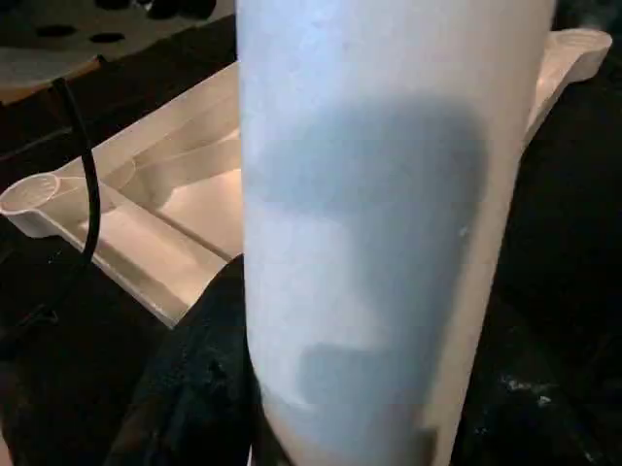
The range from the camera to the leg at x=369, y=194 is 2.0 inches.
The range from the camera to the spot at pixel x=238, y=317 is 2.9 inches.
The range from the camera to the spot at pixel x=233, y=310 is 2.9 inches.
